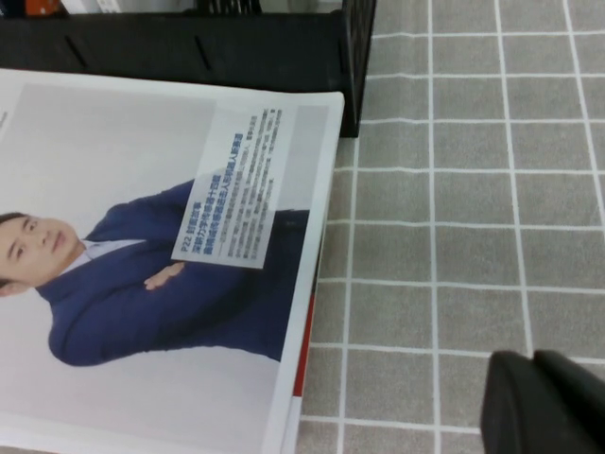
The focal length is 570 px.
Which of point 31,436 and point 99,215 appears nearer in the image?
point 31,436

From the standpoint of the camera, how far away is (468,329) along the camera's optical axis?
0.322 metres

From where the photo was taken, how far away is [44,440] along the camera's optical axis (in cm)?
27.8

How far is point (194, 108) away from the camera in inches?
13.96

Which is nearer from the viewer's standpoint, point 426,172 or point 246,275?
point 246,275

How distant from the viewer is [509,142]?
37.8 centimetres

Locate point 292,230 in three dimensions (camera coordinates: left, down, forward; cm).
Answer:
(0.4, -0.5, 31.2)

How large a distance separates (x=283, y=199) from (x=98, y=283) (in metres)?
0.109

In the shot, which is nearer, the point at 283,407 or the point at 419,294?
the point at 283,407

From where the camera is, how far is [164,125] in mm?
353

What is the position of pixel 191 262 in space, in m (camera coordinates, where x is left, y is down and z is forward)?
(0.059, 0.012, 0.310)

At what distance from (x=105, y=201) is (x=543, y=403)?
0.947 feet

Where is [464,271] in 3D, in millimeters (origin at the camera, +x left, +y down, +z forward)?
(-96, 19, 338)

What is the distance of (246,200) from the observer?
1.061ft

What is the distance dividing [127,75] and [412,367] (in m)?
0.249

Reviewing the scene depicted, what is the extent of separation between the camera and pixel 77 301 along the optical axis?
12.03 inches

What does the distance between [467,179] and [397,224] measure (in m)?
0.056

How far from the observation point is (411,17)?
1.449ft

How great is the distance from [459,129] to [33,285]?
280mm

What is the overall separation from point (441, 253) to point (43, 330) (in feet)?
0.741

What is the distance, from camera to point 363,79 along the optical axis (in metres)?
0.404
